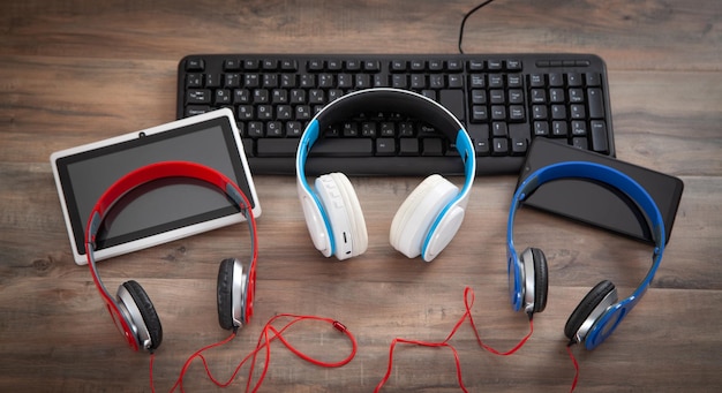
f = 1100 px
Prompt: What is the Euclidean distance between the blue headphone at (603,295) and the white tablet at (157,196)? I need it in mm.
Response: 451 mm

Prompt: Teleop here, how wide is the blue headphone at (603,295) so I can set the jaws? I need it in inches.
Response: 6.6 in

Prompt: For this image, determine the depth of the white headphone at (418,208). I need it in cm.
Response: 105.2 cm

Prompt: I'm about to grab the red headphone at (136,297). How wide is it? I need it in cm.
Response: 15.8 cm

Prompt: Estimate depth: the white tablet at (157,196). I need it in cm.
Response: 111.8 cm

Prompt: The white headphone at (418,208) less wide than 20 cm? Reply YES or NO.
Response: YES

